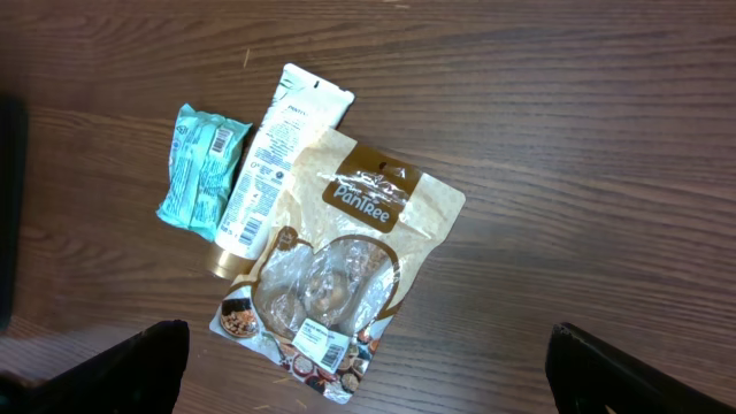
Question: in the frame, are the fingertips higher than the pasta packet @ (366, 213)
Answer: no

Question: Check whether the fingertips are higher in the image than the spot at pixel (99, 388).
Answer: yes

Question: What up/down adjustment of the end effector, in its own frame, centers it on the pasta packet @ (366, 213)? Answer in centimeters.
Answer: down 7.3 cm

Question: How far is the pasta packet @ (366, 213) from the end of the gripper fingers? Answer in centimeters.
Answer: 23.8 cm

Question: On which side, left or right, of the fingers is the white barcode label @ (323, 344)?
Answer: left

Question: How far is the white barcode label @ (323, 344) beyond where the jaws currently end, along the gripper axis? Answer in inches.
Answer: 7.2 in

